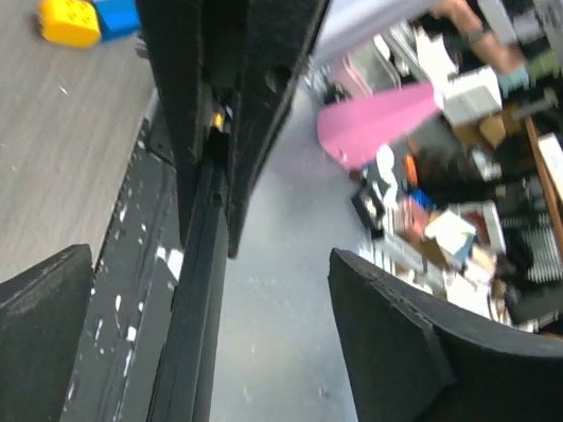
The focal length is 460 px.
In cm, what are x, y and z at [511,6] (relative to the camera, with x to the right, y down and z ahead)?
(41.2, -37.1, 87.7)

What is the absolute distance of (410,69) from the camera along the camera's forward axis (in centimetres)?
135.7

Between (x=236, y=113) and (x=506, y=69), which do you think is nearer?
(x=236, y=113)

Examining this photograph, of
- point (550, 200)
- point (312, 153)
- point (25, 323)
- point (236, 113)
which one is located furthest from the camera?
point (550, 200)

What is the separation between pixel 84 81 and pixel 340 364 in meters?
0.53

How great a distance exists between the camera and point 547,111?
425.8cm

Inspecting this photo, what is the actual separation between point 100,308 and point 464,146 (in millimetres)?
3623

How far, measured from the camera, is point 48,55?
452 millimetres

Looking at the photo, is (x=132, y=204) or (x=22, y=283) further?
(x=132, y=204)

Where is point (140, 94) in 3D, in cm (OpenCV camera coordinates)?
(-17.4, -14.3, 54.1)

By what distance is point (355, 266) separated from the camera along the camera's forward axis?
12.4cm

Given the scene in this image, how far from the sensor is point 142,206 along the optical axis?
1.623 ft

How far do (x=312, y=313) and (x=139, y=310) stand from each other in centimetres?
29.8

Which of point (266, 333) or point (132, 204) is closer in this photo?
point (132, 204)

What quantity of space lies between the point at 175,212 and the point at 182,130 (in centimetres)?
38.2

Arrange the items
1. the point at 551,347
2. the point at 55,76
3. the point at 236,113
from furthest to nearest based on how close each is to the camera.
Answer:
1. the point at 55,76
2. the point at 236,113
3. the point at 551,347

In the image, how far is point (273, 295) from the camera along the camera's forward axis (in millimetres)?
623

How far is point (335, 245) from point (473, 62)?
1023mm

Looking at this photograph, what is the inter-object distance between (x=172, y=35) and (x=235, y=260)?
0.46 meters

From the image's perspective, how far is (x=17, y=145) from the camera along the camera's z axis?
0.40 metres

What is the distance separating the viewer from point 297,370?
0.62 meters

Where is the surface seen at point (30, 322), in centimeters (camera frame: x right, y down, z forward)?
(-5.5, 2.5, 9.4)

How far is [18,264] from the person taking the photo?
37.3 cm
